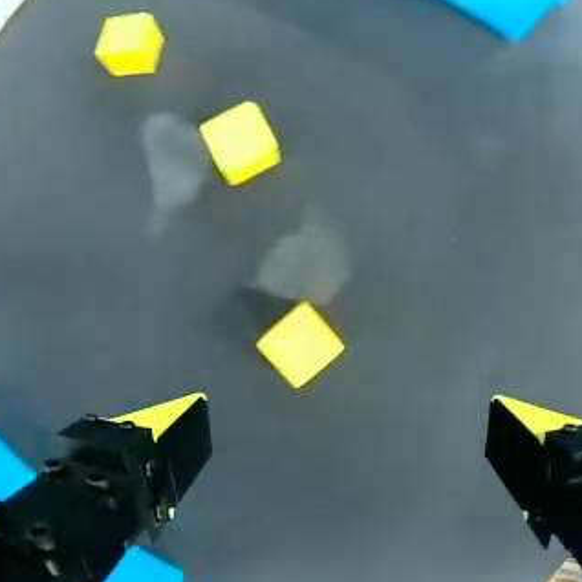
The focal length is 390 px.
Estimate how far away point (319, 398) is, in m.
0.21
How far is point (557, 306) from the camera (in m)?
0.24
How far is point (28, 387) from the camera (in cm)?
18.6
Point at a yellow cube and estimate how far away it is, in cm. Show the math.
Position in the image: (299, 344)
Endpoints: (276, 366), (325, 323)
Size in the image = √((325 - 276)² + (366 - 323)²) = 65 px
True size ≈ 3.3 cm
Distance from the camera = focal length × true size / size in the image = 390 × 3.3 / 65 = 19.8 cm
